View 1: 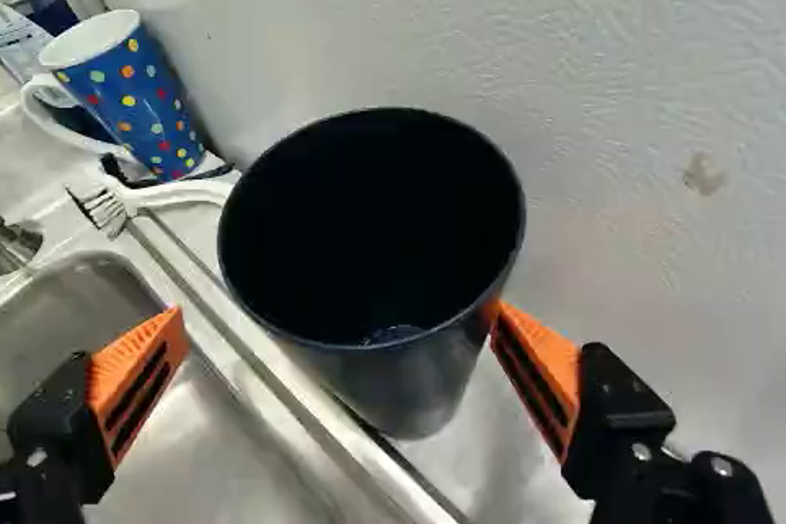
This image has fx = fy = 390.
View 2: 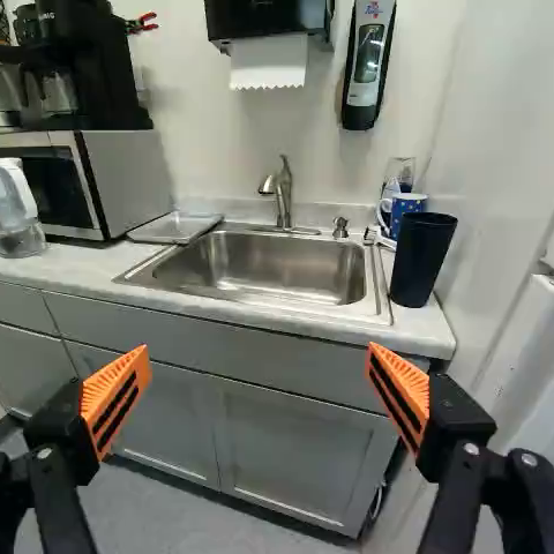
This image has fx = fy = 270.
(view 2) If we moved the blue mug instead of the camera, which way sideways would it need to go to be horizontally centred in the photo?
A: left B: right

A: left

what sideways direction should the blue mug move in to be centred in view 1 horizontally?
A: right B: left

A: right

